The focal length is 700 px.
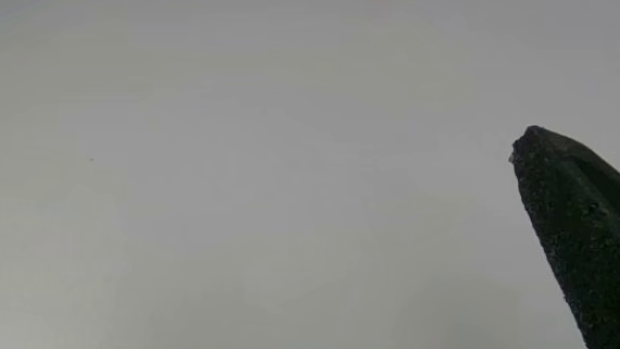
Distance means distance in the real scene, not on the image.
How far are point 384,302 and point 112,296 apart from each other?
10.0 centimetres

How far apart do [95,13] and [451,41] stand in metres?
0.205

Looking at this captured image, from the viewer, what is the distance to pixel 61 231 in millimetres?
276

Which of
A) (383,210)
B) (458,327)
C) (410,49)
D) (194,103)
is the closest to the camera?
(458,327)

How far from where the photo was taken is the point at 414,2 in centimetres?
42.6

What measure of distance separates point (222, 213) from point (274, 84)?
0.312 feet

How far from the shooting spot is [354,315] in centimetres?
25.7

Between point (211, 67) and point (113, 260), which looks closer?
point (113, 260)

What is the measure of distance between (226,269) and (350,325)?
51 mm

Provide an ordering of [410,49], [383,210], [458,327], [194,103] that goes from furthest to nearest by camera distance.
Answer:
[410,49] > [194,103] > [383,210] > [458,327]

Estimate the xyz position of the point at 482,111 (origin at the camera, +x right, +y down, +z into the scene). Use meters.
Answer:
(0.080, -0.030, 0.351)

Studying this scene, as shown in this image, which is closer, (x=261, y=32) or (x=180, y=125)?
(x=180, y=125)

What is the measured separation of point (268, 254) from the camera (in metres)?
0.275

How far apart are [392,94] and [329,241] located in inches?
4.18

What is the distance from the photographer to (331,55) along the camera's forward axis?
38.1 centimetres

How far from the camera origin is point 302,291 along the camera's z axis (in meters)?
0.263

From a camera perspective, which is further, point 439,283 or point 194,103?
point 194,103

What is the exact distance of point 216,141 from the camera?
32.4 centimetres

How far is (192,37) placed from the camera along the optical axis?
38.9cm

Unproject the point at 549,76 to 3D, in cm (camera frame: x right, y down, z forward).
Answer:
(11.8, -4.9, 37.6)

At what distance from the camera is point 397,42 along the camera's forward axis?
39.3 cm

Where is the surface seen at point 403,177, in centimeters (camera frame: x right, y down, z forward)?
(3.9, 0.1, 31.3)

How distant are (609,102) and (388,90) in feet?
0.340
